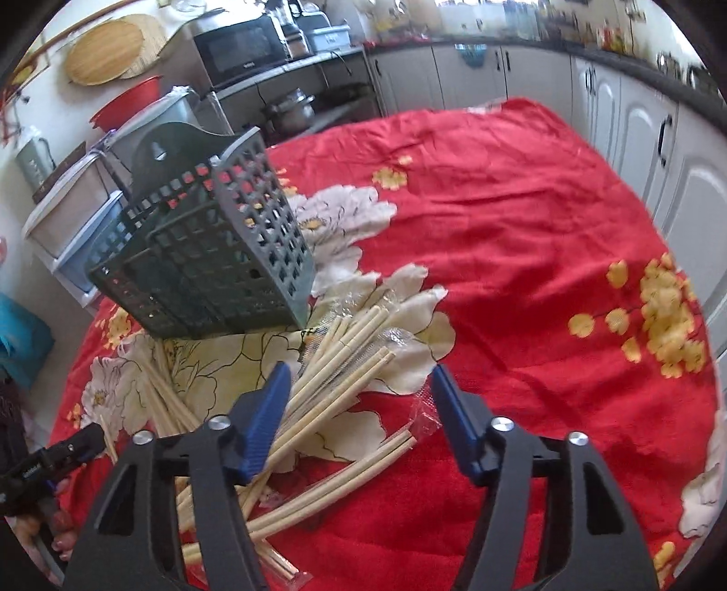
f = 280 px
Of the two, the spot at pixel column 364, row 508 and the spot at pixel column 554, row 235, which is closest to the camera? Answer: The spot at pixel column 364, row 508
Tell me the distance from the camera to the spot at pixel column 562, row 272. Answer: Approx. 14.6cm
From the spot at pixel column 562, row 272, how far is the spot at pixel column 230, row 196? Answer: Approx. 19.9cm
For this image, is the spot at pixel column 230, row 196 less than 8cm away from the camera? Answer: No
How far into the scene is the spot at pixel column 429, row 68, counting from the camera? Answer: Approx. 120.4cm
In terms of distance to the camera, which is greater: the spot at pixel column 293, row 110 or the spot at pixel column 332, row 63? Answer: The spot at pixel column 332, row 63
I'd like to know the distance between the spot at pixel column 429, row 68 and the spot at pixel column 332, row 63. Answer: Approx. 67.2cm
